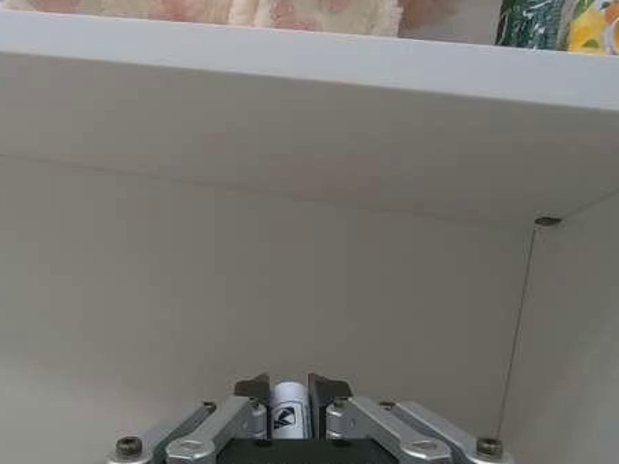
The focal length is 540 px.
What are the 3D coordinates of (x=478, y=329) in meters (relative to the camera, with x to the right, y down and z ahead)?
(0.119, 0.070, 0.389)

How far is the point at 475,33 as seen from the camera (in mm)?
410

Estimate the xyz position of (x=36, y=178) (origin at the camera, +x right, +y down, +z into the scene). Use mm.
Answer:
(-228, -45, 437)

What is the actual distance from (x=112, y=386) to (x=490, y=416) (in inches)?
11.32

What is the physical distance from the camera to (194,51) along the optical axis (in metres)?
0.191

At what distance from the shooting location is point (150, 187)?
0.425 m

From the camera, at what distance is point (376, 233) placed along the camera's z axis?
0.403 metres

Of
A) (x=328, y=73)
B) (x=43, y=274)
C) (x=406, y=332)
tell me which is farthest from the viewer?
(x=43, y=274)

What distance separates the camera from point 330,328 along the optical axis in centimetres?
40.2

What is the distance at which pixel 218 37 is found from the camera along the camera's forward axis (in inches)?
7.48

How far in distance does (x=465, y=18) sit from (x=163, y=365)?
1.131ft

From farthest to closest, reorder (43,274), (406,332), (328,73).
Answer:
1. (43,274)
2. (406,332)
3. (328,73)

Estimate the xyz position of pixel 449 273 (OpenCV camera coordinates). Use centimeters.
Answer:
(9.9, 3.0, 39.4)

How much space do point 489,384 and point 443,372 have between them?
32 millimetres

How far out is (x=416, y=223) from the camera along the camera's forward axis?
0.399 metres

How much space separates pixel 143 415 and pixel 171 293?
0.100m

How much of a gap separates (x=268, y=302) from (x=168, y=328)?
8.4cm

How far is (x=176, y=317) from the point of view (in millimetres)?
415

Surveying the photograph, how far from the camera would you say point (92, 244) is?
0.429 metres

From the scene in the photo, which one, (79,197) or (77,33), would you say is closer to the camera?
(77,33)

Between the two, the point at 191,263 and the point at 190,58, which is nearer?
the point at 190,58

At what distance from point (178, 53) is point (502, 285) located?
28.6 centimetres

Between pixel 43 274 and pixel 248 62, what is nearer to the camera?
pixel 248 62
